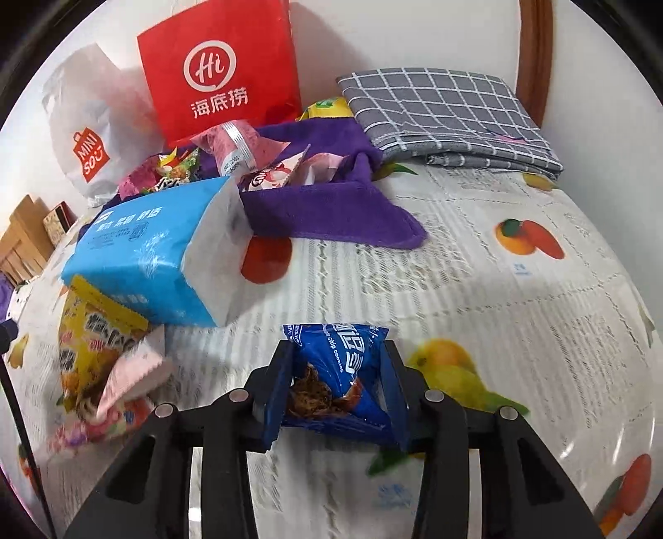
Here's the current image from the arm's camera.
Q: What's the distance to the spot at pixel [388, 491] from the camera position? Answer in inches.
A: 3.1 in or so.
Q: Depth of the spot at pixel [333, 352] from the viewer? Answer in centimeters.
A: It's 10.8 cm away.
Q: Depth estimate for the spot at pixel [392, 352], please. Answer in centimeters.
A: The spot at pixel [392, 352] sits about 10.3 cm away.
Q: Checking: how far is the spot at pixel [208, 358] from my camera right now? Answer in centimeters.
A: Estimated at 12.9 cm.
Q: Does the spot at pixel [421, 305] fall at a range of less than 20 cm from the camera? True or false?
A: true
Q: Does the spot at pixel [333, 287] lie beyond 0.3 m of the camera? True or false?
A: false
